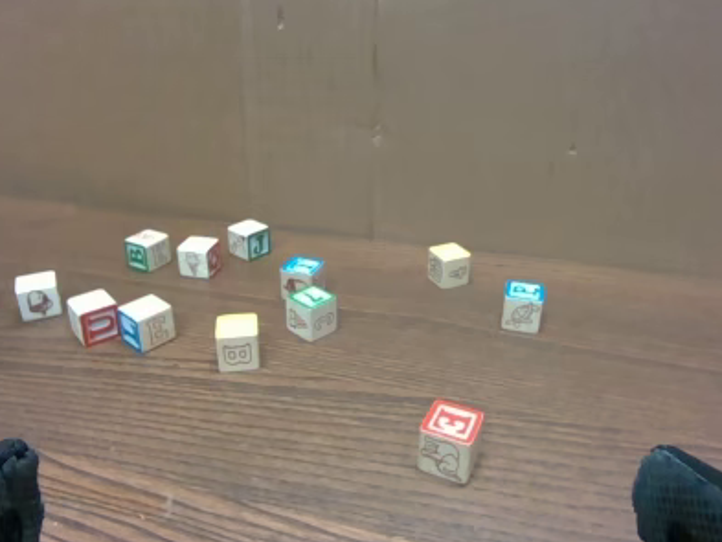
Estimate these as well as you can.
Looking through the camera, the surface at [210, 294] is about 54 centimeters away.
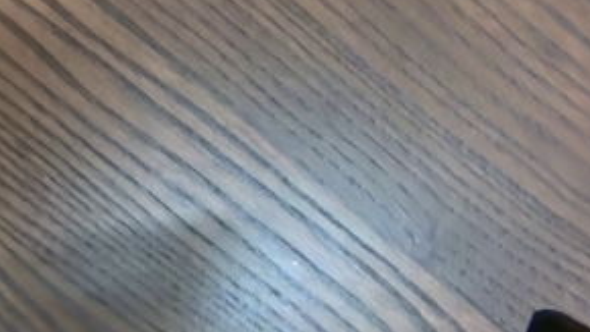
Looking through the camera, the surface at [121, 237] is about 18 centimeters away.
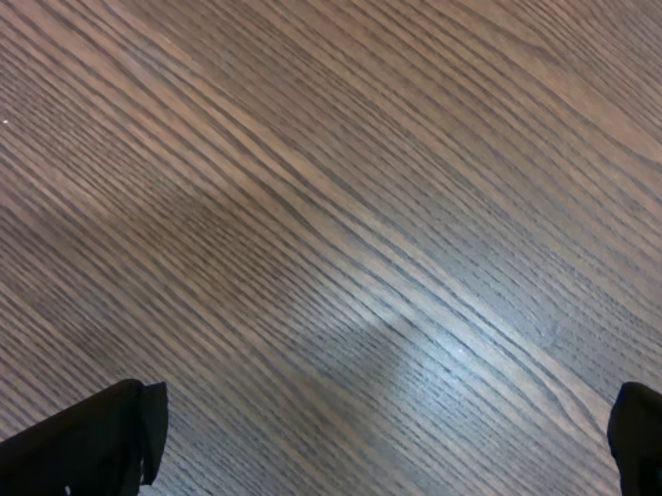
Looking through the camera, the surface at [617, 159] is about 21 centimeters away.
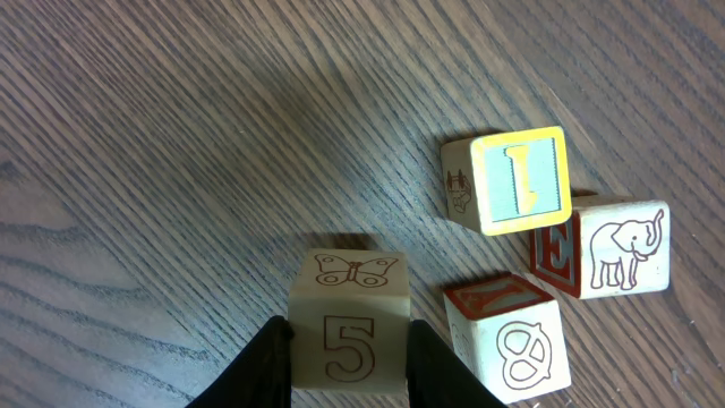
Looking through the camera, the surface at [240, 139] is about 13 centimeters away.
